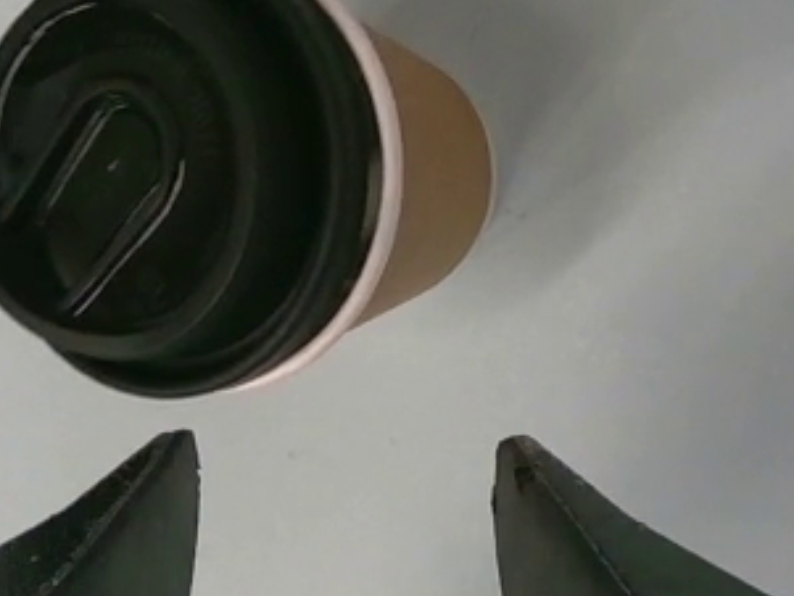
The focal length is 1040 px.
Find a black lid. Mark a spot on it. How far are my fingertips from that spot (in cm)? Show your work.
Where the fingertips would meet: pixel (344, 456), depth ≈ 14.9 cm
Black lid: pixel (172, 167), depth ≈ 18.6 cm
Ahead = object depth - fingertip depth = 18.6 - 14.9 = 3.7 cm
Right of the fingertips ≈ -3.1 cm
Down from the fingertips ≈ -4.8 cm
Straight-line distance = √(ahead² + right² + down²) = √(3.7² + (-3.1)² + (-4.8)²) = 6.8 cm
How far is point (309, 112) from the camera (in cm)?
18.5
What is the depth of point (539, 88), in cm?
26.4
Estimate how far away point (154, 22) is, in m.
0.187
